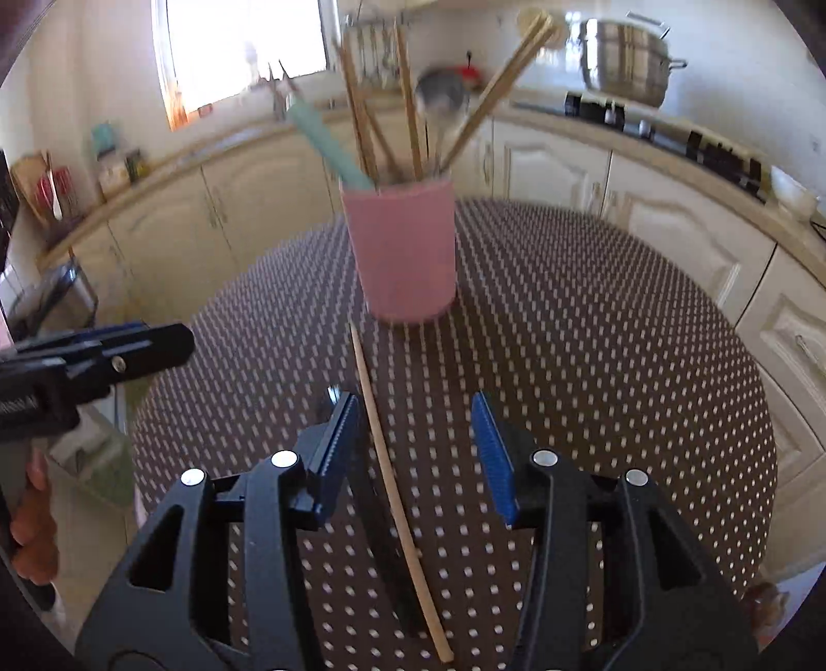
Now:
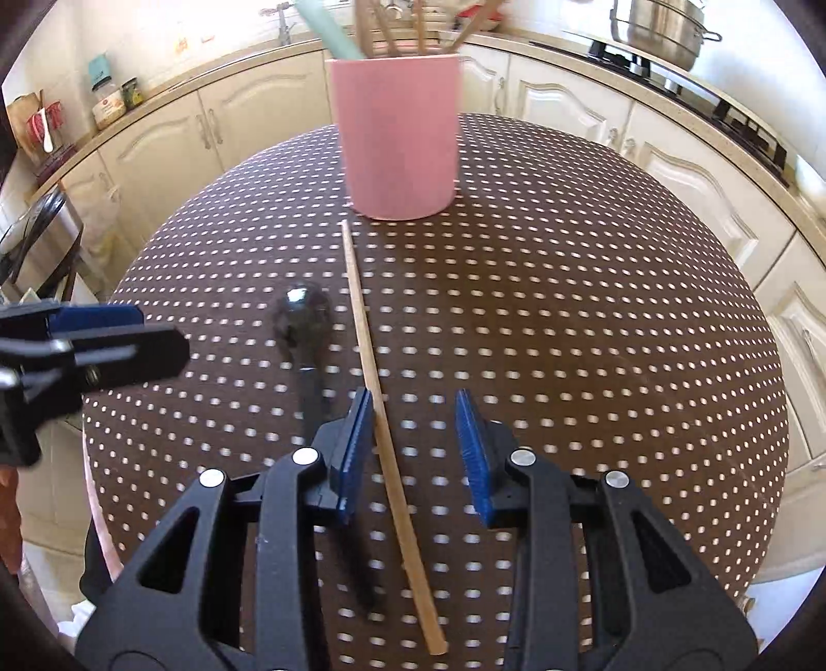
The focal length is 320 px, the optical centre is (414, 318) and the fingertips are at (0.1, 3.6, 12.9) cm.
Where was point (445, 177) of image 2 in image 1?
[447, 283]
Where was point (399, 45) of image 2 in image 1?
[396, 156]
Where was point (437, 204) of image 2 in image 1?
[441, 304]
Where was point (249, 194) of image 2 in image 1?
[267, 292]
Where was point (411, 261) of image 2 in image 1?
[421, 363]
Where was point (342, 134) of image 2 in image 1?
[354, 249]
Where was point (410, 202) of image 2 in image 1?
[417, 307]
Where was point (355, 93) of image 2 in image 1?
[365, 220]
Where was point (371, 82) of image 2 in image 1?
[379, 211]
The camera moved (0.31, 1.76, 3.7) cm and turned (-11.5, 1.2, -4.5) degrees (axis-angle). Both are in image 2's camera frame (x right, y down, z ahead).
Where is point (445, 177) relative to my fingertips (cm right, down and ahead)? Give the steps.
Same point in image 1: (447, 283)
Lens distortion: too large to triangulate
Depth ≈ 18.5 cm
Right of the camera ≈ 1.9 cm
Down from the camera ≈ -8.8 cm
Offset = (right, down, depth) - fingertips = (1.9, -8.8, 18.5) - (0.1, 3.6, 12.9) = (1.8, -12.4, 5.6) cm
Would closing now pinch that exact spot? no
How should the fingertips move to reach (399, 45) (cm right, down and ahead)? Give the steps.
Same point in image 1: (396, 156)
Lens distortion: too large to triangulate
Depth ≈ 12.9 cm
Right of the camera ≈ -0.8 cm
Down from the camera ≈ -15.3 cm
Offset = (right, down, depth) - fingertips = (-0.8, -15.3, 12.9) - (0.1, 3.6, 12.9) = (-0.9, -18.9, 0.0) cm
Would closing now pinch that exact spot? no
